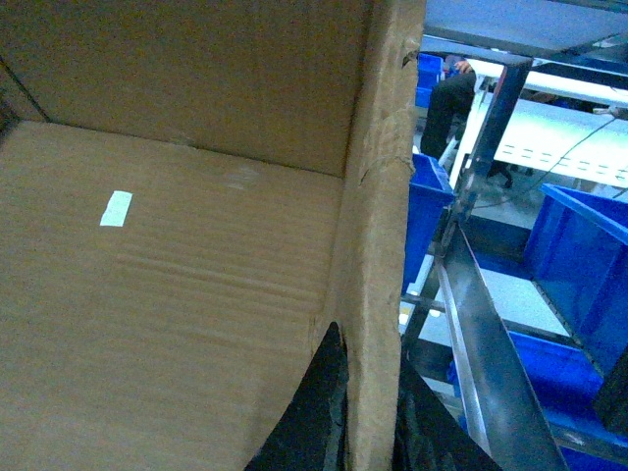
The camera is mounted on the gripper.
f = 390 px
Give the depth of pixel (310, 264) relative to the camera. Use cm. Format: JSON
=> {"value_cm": 27.4}
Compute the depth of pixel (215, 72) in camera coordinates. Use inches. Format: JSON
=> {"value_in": 9.5}
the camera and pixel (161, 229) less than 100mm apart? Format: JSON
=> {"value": false}
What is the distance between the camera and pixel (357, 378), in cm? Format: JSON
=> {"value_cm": 7.3}
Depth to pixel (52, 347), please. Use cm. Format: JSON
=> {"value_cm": 23.6}
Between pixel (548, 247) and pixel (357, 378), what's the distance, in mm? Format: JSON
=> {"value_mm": 819}
